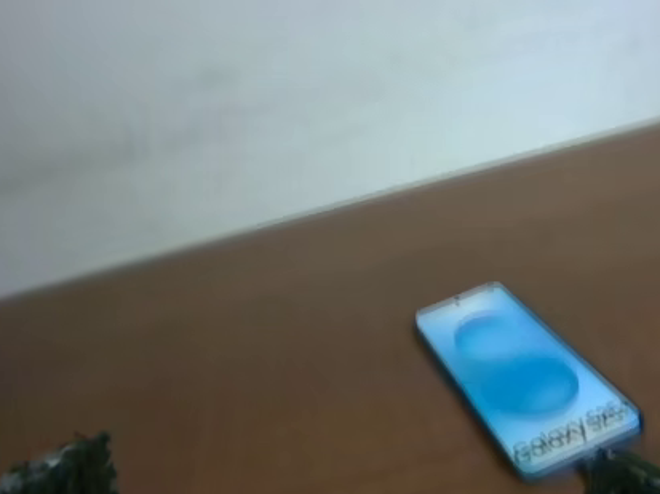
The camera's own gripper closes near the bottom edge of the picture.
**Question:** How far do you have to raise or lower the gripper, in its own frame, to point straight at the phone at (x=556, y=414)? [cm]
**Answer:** 12.0 down

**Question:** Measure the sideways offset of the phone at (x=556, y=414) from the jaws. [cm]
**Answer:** 11.1 to the right

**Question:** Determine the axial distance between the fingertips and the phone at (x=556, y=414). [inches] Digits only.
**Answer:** 6.3

